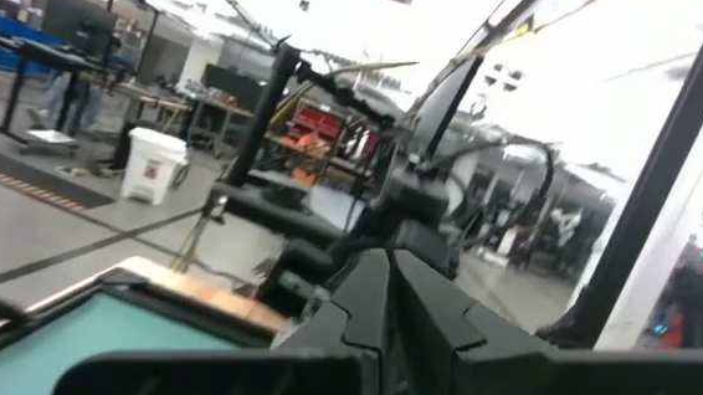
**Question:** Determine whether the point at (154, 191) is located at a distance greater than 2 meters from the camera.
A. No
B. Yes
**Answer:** B

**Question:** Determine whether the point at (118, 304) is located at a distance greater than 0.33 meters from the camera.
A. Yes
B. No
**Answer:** A

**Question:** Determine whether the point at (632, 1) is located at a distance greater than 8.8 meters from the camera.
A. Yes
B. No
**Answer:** B

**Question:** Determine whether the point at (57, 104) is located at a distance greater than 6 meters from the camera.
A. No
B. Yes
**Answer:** A

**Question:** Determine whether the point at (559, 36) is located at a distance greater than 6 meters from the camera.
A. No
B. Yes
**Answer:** A

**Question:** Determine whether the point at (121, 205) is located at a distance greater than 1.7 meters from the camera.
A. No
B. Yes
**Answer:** B

